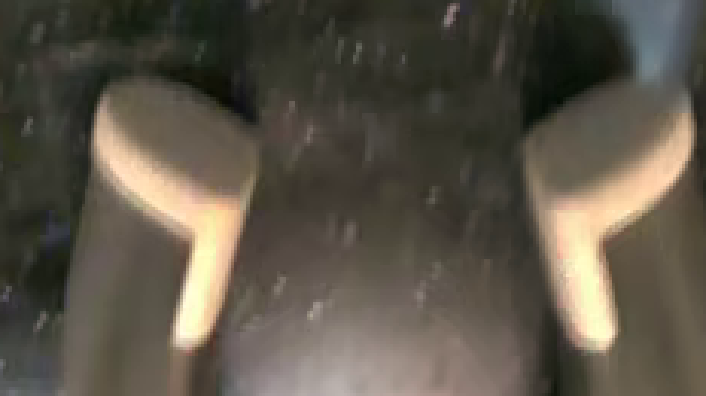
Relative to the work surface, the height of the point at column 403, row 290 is 0.0 centimeters.
